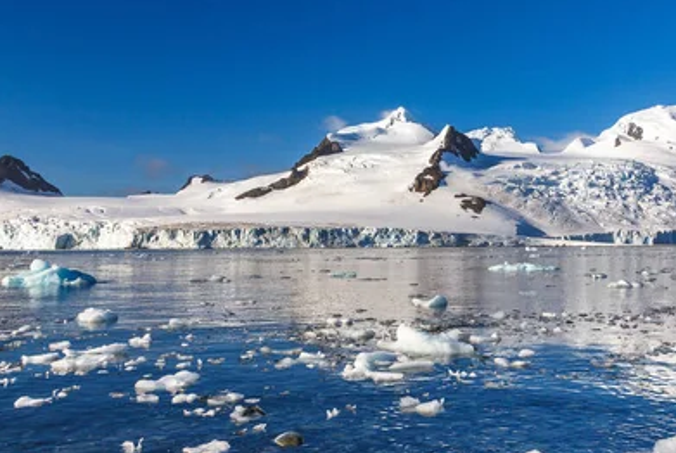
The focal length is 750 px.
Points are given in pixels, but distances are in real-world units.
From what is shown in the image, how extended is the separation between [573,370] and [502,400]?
329cm

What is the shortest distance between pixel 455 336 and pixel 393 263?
165 feet

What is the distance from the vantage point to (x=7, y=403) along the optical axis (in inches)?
571

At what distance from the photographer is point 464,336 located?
2154 cm

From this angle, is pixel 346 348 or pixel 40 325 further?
pixel 40 325

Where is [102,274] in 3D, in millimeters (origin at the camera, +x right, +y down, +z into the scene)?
(-17997, 3609, 60076)

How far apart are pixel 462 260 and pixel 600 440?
223ft

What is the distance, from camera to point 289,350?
65.8 ft

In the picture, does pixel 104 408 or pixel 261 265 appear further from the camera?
pixel 261 265

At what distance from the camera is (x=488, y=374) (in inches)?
640

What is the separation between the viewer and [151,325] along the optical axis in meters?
25.8

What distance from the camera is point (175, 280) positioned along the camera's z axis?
4998cm

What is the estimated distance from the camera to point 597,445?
10934 mm

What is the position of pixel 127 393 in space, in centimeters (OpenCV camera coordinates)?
(-405, 322, 1520)

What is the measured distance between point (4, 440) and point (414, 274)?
44093 millimetres

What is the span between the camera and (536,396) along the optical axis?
1401 cm

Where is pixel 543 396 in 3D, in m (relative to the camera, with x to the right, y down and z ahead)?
(3.87, 3.20, 13.99)

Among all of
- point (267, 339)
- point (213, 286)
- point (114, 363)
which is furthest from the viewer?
point (213, 286)

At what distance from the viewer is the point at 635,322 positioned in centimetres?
2433

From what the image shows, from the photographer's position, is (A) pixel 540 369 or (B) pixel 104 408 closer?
(B) pixel 104 408

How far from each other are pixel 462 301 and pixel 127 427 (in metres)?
22.6

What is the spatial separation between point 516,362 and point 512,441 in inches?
242

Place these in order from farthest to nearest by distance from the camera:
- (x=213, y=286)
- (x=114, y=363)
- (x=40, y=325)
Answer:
(x=213, y=286) > (x=40, y=325) > (x=114, y=363)
